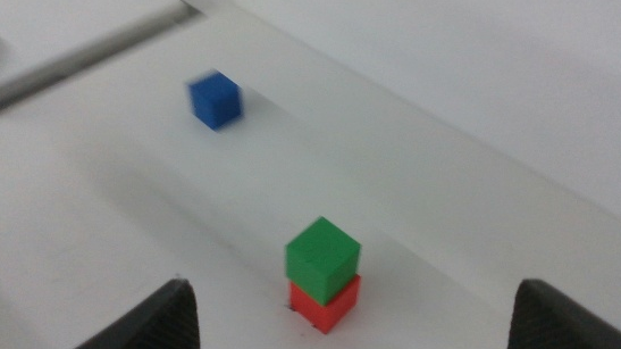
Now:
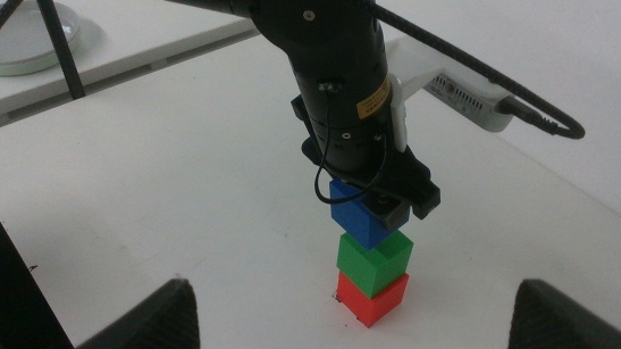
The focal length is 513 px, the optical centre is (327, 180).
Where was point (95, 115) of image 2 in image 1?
[6, 138]
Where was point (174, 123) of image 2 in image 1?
[95, 137]
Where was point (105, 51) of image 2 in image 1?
[9, 65]
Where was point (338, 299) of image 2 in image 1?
[292, 308]
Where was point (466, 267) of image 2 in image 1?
[417, 256]
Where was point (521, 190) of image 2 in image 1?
[464, 169]
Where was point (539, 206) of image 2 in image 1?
[483, 184]
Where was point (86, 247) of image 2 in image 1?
[10, 288]
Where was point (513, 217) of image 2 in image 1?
[459, 198]
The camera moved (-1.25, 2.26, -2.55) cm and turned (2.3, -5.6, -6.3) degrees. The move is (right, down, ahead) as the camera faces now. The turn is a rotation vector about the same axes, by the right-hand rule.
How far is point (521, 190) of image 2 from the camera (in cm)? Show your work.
Same point in image 1: (464, 169)
Lens distortion: small
Corrected for the turn = (464, 169) rotated by (-2.3, 5.6, 6.3) degrees = (519, 208)
Disparity in y = 208 - 190 = 18 px
Pixels from centre = 208 - 180 = 28 px
Depth = (focal length * move down - pixels from centre * move ahead) / disparity = (513 * 2.26 - 28 * (-2.55)) / 18 = (1159.38 - (-71.4)) / 18 = 1230.78 / 18 = 68.4 cm
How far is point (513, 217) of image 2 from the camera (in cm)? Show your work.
Same point in image 1: (459, 198)
Lens distortion: small
Corrected for the turn = (459, 198) rotated by (-2.3, 5.6, 6.3) degrees = (510, 237)
Disparity in y = 237 - 217 = 20 px
Pixels from centre = 237 - 180 = 57 px
Depth = (focal length * move down - pixels from centre * move ahead) / disparity = (513 * 2.26 - 57 * (-2.55)) / 20 = (1159.38 - (-145.35)) / 20 = 1304.73 / 20 = 65.2 cm
